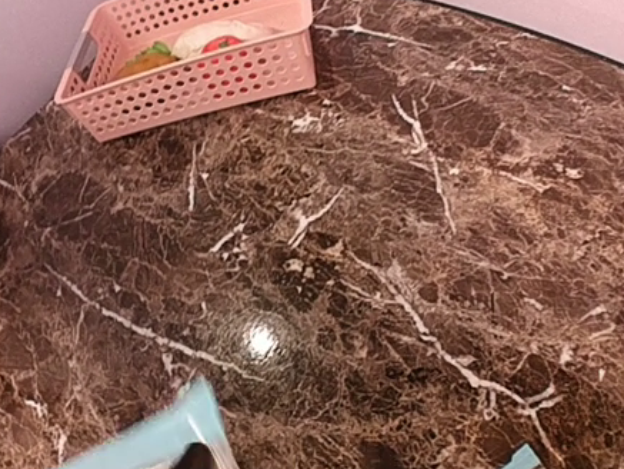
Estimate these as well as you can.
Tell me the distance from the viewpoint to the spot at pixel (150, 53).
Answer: 53.5 cm
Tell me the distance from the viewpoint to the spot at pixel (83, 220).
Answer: 48.0 cm
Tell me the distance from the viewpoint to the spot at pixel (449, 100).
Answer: 45.9 cm
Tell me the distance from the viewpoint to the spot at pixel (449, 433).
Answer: 30.6 cm
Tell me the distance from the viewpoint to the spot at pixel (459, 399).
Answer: 31.7 cm
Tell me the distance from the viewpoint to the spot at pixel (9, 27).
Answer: 57.2 cm
